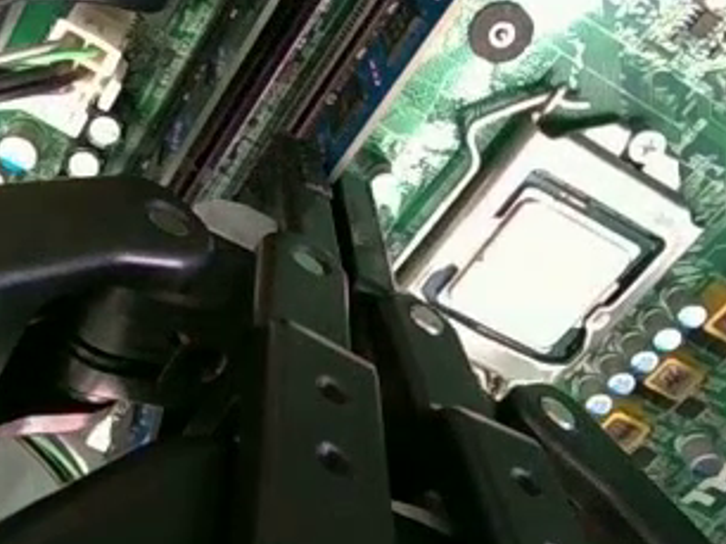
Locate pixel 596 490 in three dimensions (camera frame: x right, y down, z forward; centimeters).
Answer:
(2.7, 2.6, 11.7)

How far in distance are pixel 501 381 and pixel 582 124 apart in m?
0.062

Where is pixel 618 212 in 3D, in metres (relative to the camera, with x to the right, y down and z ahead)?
(0.052, -0.012, 0.202)

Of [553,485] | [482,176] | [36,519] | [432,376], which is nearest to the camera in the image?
[36,519]

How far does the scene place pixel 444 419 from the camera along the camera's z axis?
0.108 metres

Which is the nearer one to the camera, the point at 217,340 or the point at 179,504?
the point at 179,504

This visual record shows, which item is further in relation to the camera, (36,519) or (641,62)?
(641,62)

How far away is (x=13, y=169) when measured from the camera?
0.180 metres

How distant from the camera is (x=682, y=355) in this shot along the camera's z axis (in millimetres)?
223

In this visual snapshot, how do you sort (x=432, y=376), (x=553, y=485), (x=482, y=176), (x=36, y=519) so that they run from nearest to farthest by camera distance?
(x=36, y=519), (x=553, y=485), (x=432, y=376), (x=482, y=176)

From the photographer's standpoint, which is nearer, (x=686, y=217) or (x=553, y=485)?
(x=553, y=485)

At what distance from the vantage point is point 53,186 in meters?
0.109

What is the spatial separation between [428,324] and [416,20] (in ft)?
0.208

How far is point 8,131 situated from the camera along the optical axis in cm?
17.6

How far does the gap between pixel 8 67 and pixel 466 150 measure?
3.62 inches

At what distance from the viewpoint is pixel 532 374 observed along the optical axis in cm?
22.1

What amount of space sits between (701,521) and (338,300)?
0.174 metres

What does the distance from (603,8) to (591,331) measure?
0.071 m

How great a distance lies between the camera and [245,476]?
8.1cm

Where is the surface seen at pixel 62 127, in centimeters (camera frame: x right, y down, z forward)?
(-5.2, -2.5, 15.9)

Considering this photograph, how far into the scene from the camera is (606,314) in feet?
0.701

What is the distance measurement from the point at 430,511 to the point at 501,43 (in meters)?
0.108

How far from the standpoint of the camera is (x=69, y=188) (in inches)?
4.34
